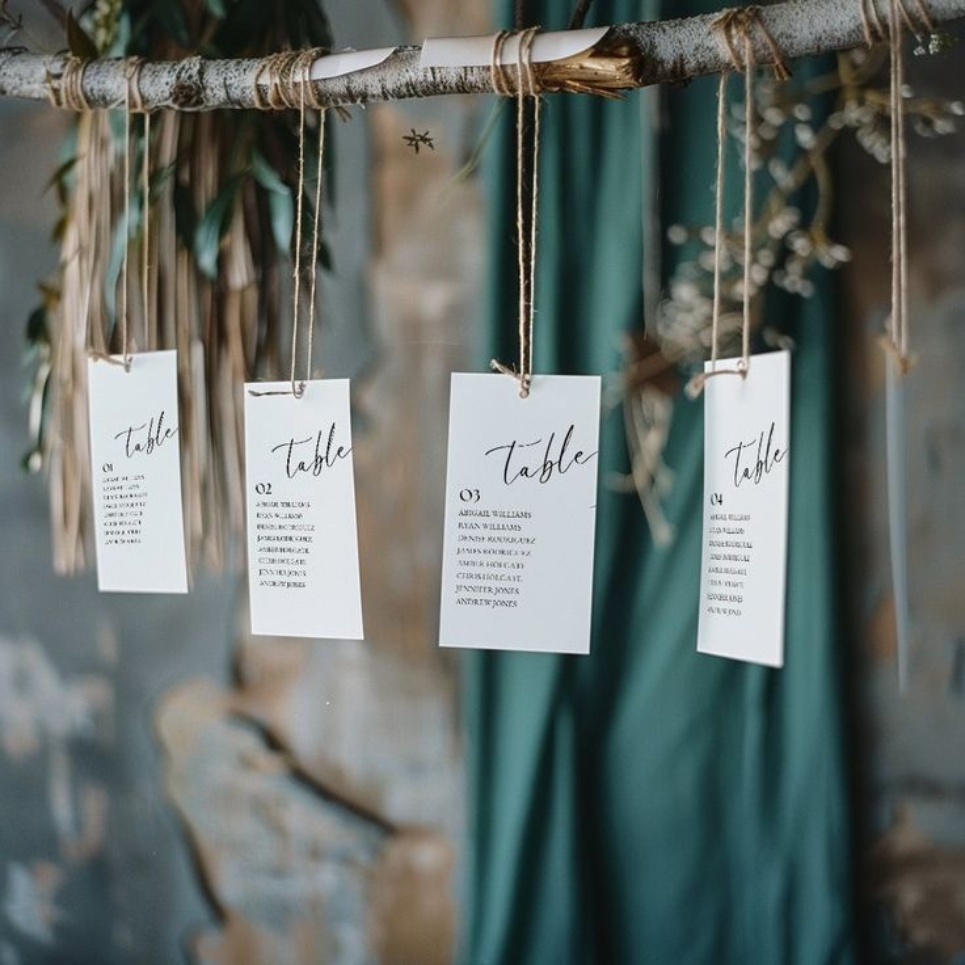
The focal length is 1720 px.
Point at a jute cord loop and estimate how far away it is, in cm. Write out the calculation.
Pixel: (741, 62)
Edges: (723, 374), (746, 7)
Size in pixels = √((746 - 723)² + (374 - 7)²) = 368 px
Actual size ≈ 18.7 cm
Depth = focal length · actual size / size in pixels = 1720 · 18.7 / 368 = 87.4 cm
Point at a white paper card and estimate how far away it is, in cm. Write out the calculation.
Pixel: (745, 512)
Edges: (740, 658), (753, 357)
Size in pixels = √((753 - 740)² + (658 - 357)²) = 301 px
Actual size ≈ 15.3 cm
Depth = focal length · actual size / size in pixels = 1720 · 15.3 / 301 = 87.4 cm
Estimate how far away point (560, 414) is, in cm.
91.3
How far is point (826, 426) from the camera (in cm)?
130.9
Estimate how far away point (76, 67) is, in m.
1.022
